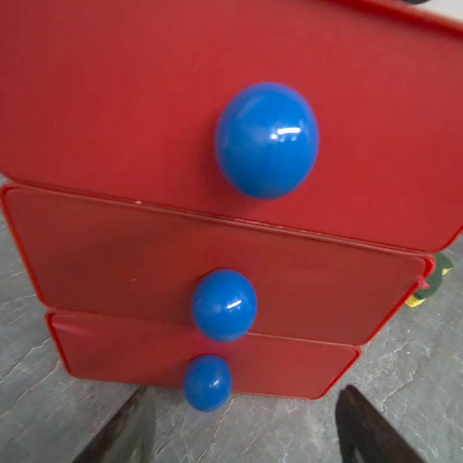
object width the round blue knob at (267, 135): 0.029 m.
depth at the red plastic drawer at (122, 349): 0.174 m.
